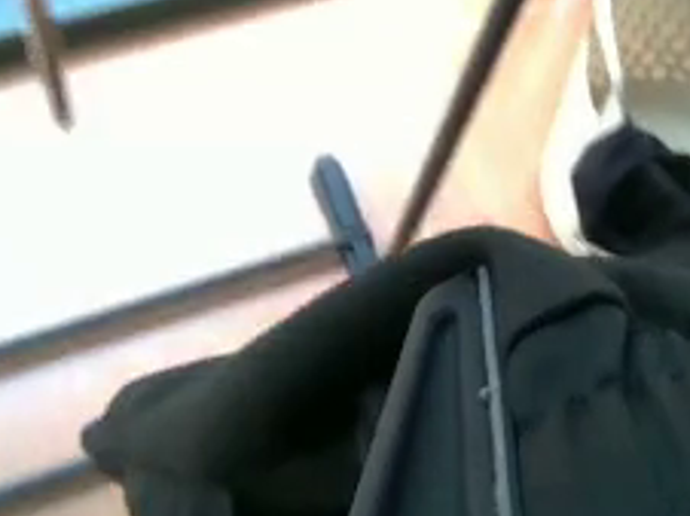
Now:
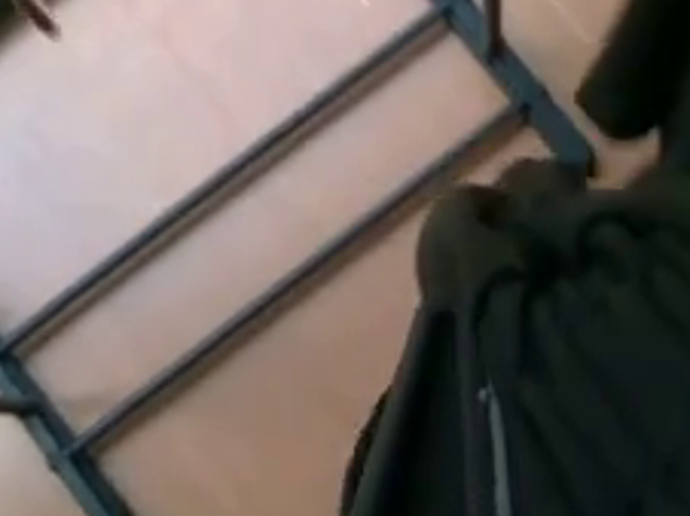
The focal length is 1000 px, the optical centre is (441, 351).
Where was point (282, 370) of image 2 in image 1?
out of view
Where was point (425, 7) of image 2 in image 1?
[324, 236]
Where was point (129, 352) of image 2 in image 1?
out of view
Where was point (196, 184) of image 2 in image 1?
[32, 328]
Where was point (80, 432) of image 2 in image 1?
out of view
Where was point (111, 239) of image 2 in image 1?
out of view
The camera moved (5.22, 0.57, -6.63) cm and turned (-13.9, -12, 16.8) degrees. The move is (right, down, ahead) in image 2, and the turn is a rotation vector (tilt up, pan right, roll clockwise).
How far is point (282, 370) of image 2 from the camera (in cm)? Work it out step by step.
Match in image 1: out of view, so can't triangulate
Estimated depth ≈ 123.1 cm
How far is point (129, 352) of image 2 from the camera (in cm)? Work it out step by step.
Match in image 1: out of view, so can't triangulate
Estimated depth ≈ 124.4 cm
